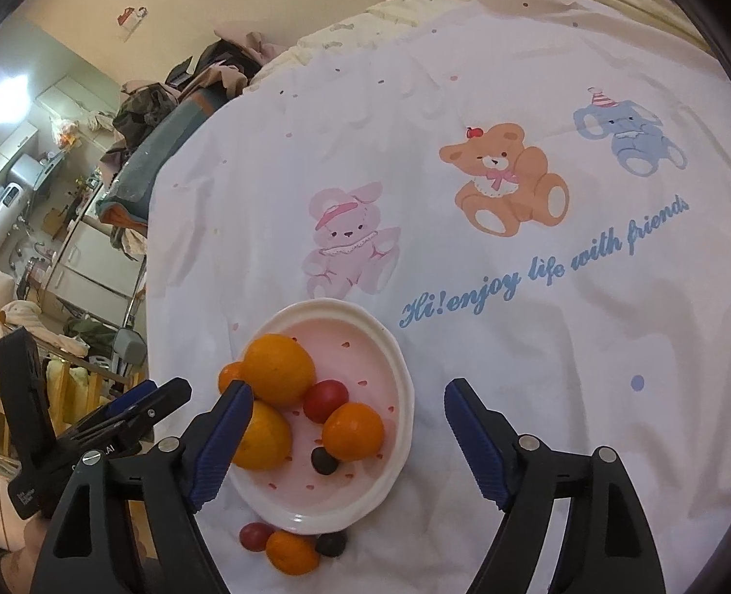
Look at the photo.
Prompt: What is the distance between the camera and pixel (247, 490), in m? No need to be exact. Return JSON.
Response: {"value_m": 0.21}

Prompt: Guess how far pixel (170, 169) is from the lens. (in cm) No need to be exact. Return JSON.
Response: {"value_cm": 45}

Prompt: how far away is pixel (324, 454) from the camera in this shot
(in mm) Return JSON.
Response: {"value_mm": 204}

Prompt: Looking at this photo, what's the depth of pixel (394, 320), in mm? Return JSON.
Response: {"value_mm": 235}

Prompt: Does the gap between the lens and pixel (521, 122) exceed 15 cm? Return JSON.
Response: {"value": true}

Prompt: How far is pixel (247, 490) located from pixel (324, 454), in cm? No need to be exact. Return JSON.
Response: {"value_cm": 9}

